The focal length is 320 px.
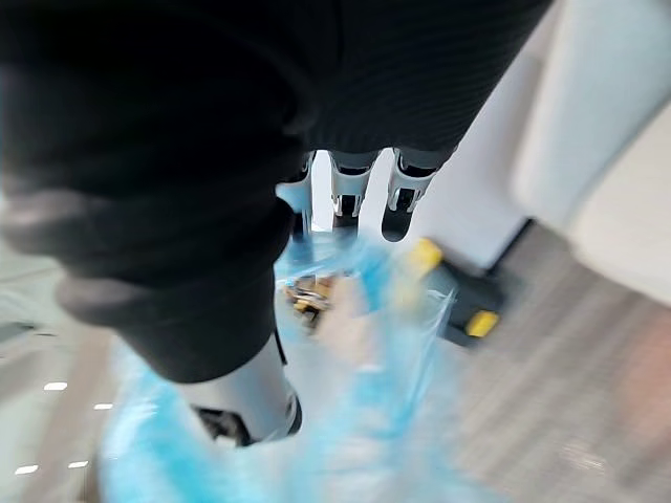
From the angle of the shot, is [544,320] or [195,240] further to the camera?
[544,320]

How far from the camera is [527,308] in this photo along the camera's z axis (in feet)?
3.465

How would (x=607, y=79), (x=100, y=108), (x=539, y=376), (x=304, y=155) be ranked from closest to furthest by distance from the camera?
1. (x=100, y=108)
2. (x=304, y=155)
3. (x=607, y=79)
4. (x=539, y=376)

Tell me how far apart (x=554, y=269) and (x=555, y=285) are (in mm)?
72

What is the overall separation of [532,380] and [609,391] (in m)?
0.196

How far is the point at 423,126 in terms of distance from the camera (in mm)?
64

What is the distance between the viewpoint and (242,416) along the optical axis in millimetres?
81

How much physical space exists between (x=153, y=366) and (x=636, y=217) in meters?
0.606

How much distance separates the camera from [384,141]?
2.71 inches

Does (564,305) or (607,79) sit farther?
(564,305)

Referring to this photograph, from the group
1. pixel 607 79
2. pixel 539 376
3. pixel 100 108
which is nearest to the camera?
pixel 100 108

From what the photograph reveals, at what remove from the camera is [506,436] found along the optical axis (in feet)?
2.837

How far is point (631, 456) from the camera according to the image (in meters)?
0.602

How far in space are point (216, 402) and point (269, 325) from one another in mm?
25

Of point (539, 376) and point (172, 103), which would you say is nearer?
point (172, 103)

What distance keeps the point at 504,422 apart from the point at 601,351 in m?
0.314

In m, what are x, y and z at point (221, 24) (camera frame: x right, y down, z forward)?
(-0.012, -0.028, 0.037)

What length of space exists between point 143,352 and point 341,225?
111mm

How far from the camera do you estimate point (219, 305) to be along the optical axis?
63 mm

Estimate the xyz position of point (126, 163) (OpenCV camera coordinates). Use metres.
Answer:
(-0.026, -0.013, 0.041)

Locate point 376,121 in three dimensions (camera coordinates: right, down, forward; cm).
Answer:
(1.0, -2.7, 6.1)

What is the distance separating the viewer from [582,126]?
62.5 centimetres

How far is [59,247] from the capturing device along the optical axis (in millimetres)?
44
